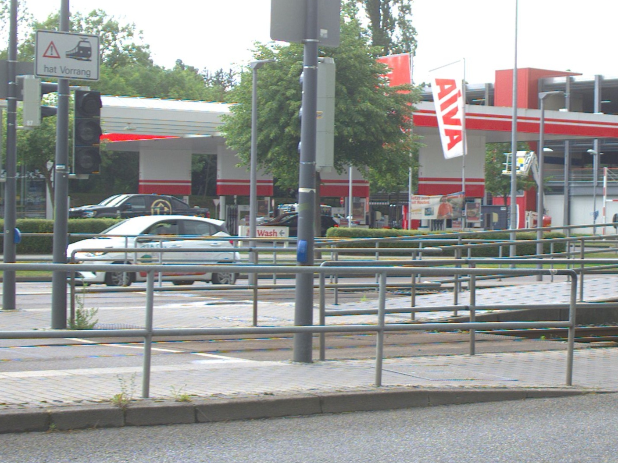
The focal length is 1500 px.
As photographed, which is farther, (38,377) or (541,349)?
(541,349)

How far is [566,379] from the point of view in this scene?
12.8 meters

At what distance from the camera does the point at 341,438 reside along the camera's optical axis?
32.0ft

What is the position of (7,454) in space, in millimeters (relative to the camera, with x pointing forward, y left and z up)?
(8627, 1727, -1271)

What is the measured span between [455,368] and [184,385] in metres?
3.05

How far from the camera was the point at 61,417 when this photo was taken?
929 cm

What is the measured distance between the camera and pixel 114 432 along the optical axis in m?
9.42

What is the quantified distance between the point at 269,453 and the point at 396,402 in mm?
1940

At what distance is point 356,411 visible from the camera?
10.4m

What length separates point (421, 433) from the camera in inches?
391

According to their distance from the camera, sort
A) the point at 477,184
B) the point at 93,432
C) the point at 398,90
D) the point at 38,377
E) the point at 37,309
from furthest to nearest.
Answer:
the point at 477,184, the point at 398,90, the point at 37,309, the point at 38,377, the point at 93,432

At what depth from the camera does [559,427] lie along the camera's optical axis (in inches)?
410

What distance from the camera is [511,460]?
9007 mm

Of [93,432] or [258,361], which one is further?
[258,361]

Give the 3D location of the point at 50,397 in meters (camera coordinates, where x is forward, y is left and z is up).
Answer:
(10.18, 1.75, -1.12)

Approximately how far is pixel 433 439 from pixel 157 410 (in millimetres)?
1791

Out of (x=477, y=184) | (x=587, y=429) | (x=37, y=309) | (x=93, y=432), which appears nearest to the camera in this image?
(x=93, y=432)

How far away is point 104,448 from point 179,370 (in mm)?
3222

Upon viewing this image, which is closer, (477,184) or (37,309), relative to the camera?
(37,309)

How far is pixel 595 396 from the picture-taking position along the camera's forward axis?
11940 mm

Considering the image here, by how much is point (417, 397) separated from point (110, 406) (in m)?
2.32

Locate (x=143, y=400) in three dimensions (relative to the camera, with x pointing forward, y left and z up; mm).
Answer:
(9966, 1099, -1116)

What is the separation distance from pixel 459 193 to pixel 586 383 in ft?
178
